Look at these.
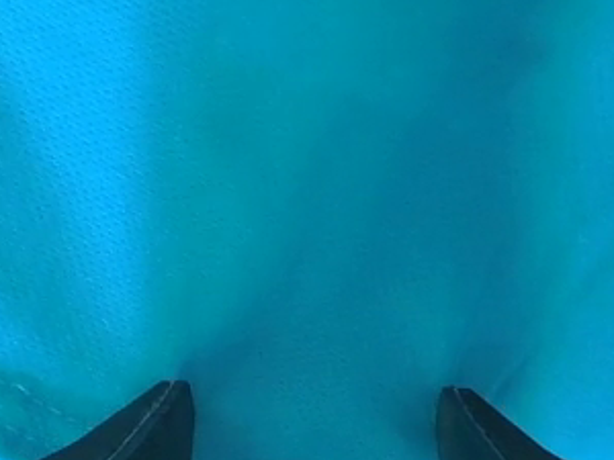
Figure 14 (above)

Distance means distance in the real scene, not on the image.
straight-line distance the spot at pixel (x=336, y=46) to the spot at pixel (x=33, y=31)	5 cm.
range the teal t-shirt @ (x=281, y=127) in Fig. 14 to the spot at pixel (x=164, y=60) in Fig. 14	2 cm.
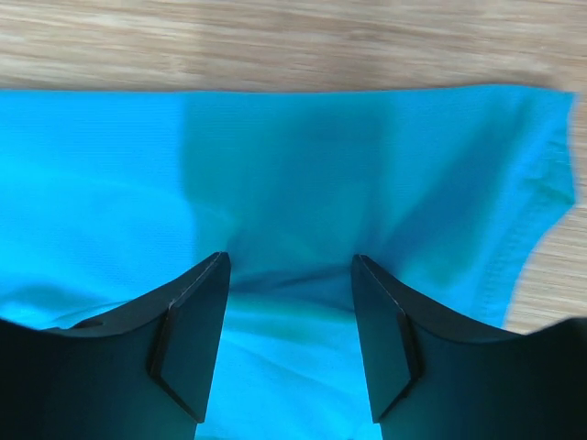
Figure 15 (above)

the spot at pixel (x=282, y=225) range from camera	15 cm.
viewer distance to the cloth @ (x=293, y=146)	14 cm.
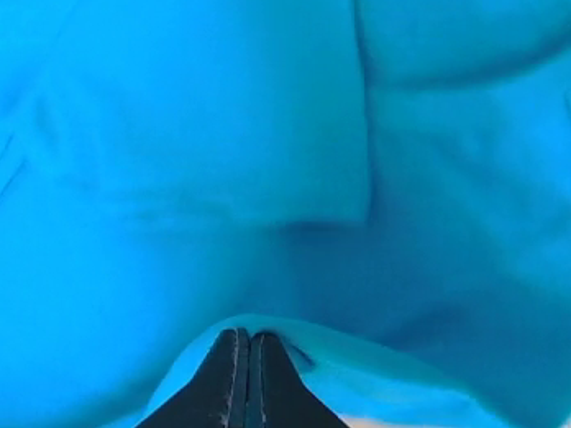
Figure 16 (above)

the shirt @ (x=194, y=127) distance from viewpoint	25 cm.
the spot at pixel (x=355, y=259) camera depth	24 cm.
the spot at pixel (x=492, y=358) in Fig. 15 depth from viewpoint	5 cm.
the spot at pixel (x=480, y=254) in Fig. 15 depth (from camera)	14 cm.
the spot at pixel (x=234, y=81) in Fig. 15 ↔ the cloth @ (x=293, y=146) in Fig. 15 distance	3 cm.
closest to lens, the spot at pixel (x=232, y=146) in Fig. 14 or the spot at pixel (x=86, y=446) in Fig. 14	The spot at pixel (x=86, y=446) in Fig. 14.
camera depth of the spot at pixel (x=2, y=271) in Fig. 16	33 cm.
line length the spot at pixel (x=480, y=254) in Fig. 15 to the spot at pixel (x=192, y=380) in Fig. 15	11 cm.
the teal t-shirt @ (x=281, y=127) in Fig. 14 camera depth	14 cm.
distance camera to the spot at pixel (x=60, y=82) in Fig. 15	14 cm.
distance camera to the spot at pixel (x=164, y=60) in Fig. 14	14 cm.
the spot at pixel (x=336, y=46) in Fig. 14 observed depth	14 cm.
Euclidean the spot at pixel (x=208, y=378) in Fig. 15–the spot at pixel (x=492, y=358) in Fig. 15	9 cm.
